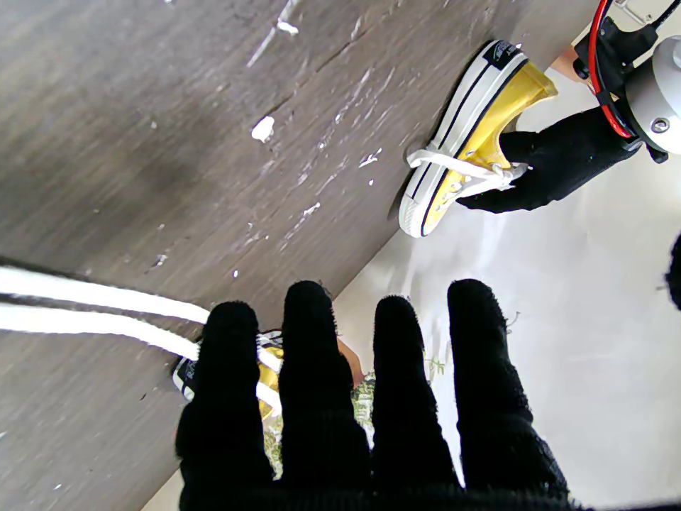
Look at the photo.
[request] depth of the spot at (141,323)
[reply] 19.1 cm.
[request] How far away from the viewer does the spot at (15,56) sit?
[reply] 8.4 cm.
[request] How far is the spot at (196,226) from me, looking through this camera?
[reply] 18.0 cm.
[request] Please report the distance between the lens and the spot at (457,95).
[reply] 31.6 cm.
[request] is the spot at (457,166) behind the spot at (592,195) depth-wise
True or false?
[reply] False.
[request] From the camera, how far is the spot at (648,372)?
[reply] 51.9 cm.
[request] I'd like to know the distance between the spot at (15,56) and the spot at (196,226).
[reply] 10.0 cm.
